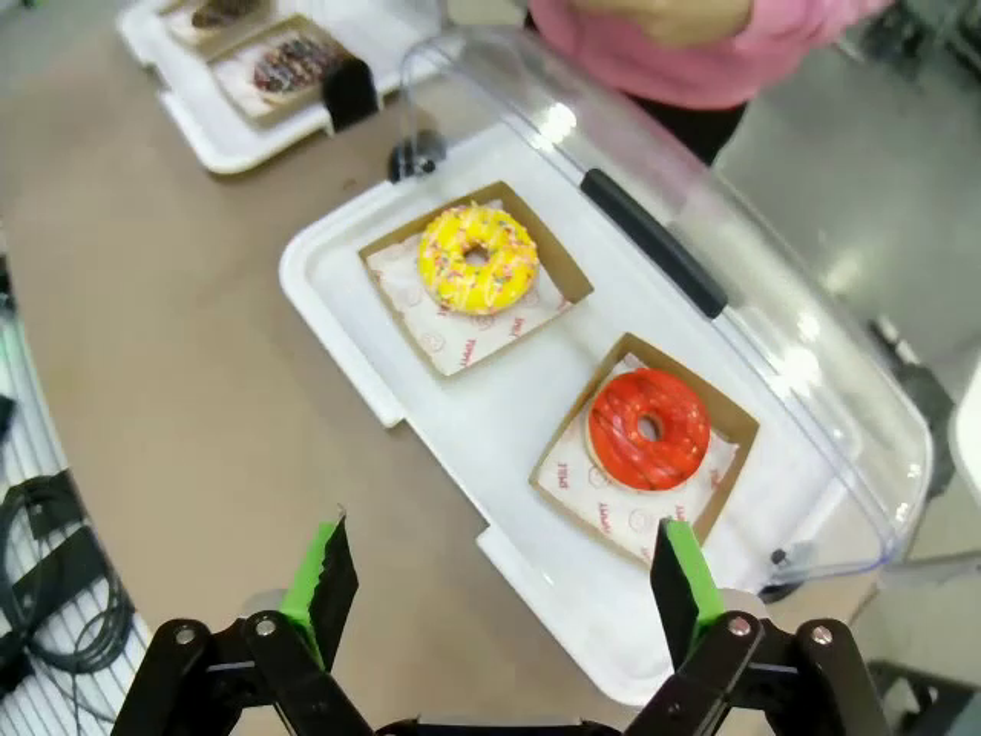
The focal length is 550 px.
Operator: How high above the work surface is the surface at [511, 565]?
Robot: 0.023 m
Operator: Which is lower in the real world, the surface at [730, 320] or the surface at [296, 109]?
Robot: the surface at [296, 109]
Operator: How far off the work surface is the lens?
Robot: 0.405 m
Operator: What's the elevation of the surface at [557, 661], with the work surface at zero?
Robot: 0.000 m
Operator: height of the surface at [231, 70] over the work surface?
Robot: 0.016 m
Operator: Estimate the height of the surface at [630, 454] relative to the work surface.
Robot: 0.038 m
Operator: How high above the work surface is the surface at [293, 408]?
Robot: 0.000 m
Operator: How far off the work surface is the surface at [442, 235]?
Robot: 0.038 m
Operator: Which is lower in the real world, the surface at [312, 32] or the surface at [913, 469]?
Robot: the surface at [312, 32]
